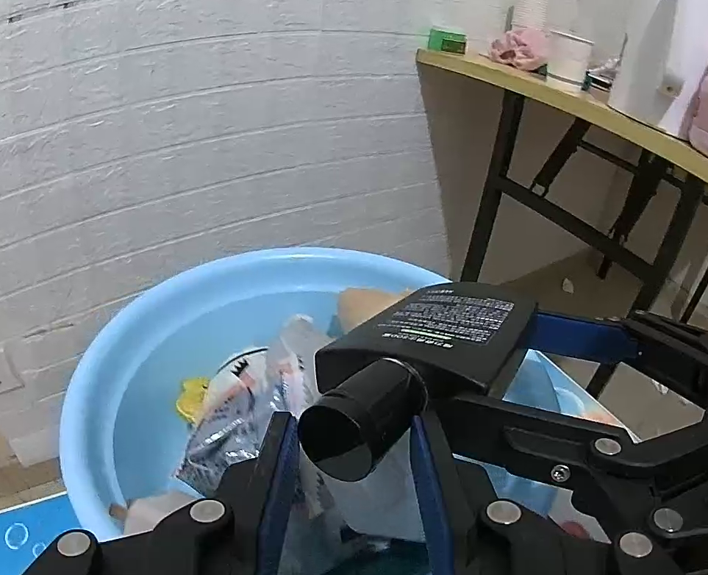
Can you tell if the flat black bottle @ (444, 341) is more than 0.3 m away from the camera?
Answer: no
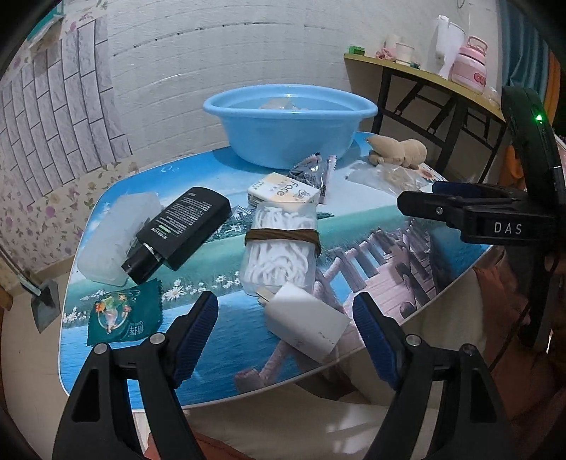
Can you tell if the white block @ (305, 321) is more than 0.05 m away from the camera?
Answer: yes
